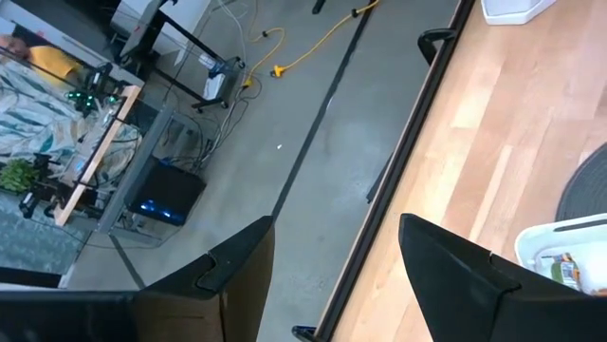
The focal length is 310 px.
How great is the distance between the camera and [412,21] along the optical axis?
2.032 metres

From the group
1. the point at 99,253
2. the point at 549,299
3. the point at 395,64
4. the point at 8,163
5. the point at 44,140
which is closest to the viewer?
the point at 549,299

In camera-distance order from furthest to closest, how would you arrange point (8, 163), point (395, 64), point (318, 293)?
point (8, 163) → point (395, 64) → point (318, 293)

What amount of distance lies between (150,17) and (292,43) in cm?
132.7

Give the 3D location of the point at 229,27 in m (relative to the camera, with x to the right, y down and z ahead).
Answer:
(-1.104, -2.097, 4.355)

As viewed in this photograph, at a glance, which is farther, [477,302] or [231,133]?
[231,133]

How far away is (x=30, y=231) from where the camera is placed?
380.0 cm

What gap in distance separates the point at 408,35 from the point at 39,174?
319.5 centimetres

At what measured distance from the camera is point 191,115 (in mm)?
3680

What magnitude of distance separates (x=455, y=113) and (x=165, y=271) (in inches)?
109.63

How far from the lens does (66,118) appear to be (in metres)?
2.987

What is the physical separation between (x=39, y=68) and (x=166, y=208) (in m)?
1.852

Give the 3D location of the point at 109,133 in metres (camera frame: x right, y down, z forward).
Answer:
(-1.622, -0.335, 2.508)

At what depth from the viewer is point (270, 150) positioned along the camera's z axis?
8.050 feet

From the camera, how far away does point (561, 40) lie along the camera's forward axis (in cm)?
49.7

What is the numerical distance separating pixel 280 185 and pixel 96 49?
3.244 metres

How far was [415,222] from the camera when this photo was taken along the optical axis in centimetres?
10.0

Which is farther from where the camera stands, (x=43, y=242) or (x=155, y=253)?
(x=43, y=242)

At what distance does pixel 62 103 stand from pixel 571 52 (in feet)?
12.525

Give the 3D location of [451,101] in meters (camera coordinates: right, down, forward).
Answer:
(0.277, -0.139, 0.580)

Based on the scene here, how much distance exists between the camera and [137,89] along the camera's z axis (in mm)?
2680

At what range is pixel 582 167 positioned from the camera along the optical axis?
40.9cm
